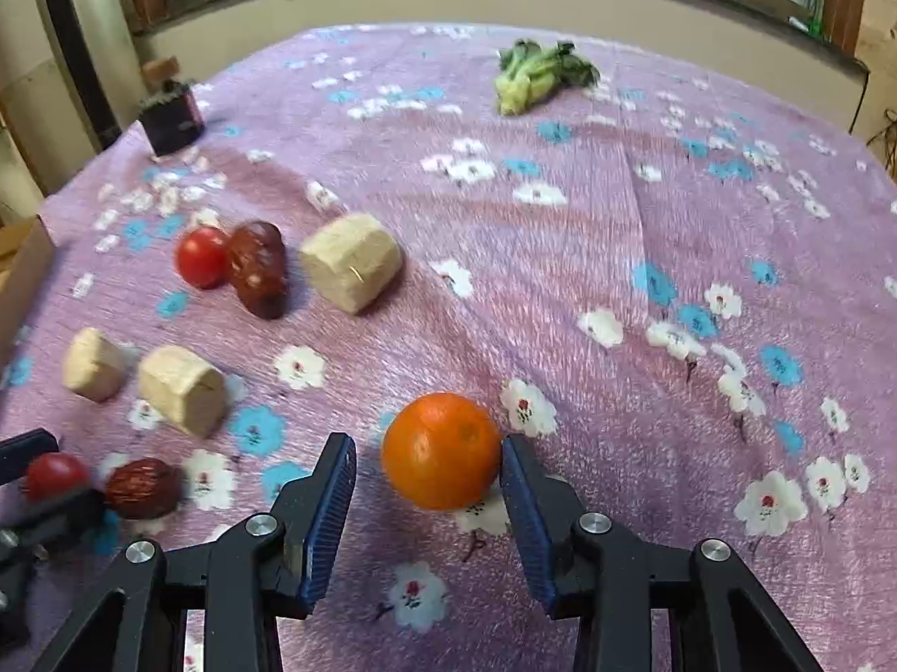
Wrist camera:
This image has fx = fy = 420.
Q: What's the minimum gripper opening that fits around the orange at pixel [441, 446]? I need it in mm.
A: The orange at pixel [441, 446] is roughly 32 millimetres across.
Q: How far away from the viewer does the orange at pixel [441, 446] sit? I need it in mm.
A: The orange at pixel [441, 446] lies at roughly 107 millimetres from the camera.
